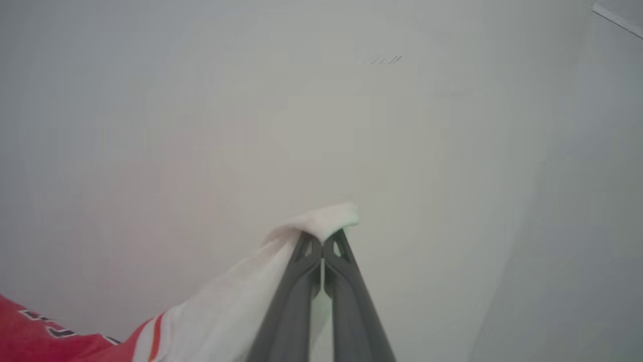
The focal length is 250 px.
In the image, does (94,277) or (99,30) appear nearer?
(94,277)

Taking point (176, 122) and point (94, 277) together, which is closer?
point (94, 277)

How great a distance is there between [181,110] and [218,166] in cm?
9.8

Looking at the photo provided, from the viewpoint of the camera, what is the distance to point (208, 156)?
0.368 metres

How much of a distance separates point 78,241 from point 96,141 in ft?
0.472

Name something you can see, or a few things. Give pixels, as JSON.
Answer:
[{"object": "garment", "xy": [226, 306]}]

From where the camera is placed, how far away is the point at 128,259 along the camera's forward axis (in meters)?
0.282

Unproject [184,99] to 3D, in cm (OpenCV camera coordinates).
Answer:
(-20.2, -11.9, 36.7)

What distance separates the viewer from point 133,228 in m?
0.296

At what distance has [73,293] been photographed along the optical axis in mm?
274

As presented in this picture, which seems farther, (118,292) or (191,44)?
(191,44)

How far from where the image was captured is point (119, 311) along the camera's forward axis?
26.7 cm

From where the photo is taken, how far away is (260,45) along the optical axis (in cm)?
37.8

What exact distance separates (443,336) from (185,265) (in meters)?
0.334

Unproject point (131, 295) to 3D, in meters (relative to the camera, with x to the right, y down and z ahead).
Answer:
(-0.209, 0.128, 0.270)

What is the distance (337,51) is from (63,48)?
16.52 inches

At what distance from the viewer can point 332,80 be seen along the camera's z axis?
387 mm

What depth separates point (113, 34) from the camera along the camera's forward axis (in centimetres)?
36.2
